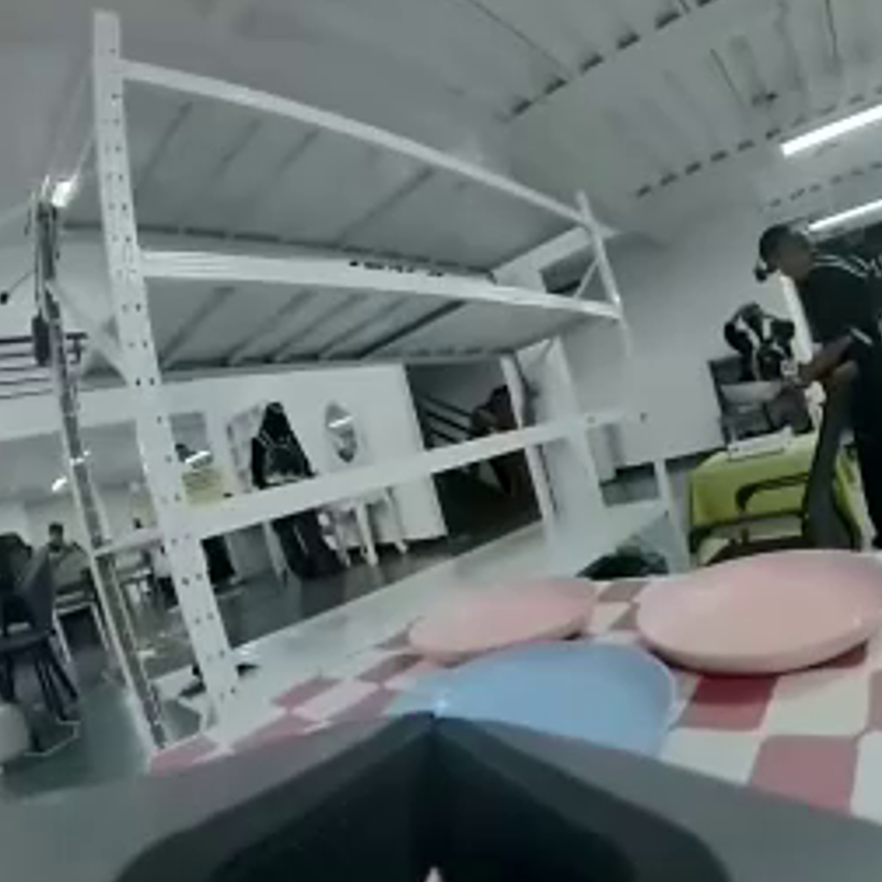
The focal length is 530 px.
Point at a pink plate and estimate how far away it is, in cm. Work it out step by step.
Position in the image: (509, 614)
Edge pixels: (407, 638), (592, 599)
Apparent span = √((592 - 407)² + (638 - 599)²) = 189 px
Real span ≈ 24.9 cm
Distance = focal length · real span / apparent span = 530 · 24.9 / 189 = 69.8 cm
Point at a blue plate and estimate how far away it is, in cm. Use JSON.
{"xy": [607, 694], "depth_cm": 41.8}
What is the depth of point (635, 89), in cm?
247.6
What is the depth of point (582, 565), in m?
1.447
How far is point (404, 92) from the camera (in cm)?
236.7
